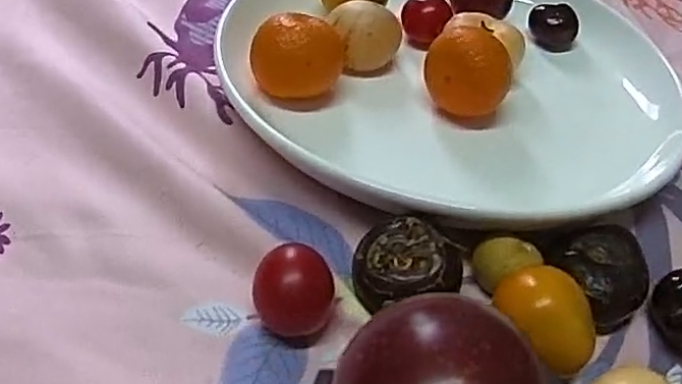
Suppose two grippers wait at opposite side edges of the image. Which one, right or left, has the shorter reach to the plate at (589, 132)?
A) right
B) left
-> A) right
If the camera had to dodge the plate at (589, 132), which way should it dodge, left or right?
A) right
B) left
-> B) left
